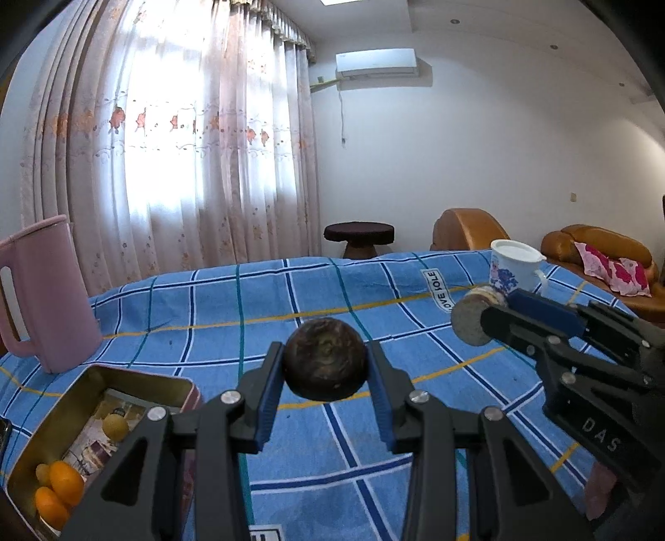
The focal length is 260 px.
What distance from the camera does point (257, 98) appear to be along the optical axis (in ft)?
4.644

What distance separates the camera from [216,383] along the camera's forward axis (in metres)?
0.234

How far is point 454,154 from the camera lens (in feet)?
6.495

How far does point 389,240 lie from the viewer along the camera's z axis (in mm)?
2065

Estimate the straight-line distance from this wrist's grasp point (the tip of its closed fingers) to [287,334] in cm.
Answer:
19.5

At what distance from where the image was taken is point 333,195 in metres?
2.475

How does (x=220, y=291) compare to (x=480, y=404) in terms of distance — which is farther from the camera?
(x=220, y=291)

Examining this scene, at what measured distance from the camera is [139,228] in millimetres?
861

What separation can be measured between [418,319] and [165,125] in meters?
1.307

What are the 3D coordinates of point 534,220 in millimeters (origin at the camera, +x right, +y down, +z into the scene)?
(2153, -658, 1898)

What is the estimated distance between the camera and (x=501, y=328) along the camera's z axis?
0.110m

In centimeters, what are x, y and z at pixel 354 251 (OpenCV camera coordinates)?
(24.2, -27.6, 210.5)

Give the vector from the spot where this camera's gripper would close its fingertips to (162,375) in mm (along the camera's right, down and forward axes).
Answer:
(-137, 42, 43)

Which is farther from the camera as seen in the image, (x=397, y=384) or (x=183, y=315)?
(x=183, y=315)

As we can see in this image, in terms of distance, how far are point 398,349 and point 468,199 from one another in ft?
7.894

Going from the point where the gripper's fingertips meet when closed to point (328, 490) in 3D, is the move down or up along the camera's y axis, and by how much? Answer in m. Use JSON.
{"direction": "down", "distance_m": 0.104}

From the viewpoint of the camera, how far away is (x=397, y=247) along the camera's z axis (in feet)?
8.091

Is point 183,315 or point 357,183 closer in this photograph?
point 183,315

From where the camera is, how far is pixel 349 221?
252.5cm

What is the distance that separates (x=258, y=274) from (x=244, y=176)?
1.296 meters

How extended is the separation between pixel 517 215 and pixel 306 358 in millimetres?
2779

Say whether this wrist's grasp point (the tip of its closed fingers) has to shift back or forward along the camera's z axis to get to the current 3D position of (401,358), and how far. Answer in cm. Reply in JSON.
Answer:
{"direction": "forward", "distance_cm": 13.3}

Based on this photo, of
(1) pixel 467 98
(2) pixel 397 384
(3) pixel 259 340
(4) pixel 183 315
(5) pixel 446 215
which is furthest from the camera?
(1) pixel 467 98

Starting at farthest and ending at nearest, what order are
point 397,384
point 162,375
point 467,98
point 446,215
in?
point 467,98 > point 446,215 > point 162,375 > point 397,384

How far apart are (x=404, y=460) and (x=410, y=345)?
15.4cm

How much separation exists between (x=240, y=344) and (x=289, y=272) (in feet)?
0.454

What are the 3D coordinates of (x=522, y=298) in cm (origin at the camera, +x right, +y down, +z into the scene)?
(12.5, 0.9, 12.6)
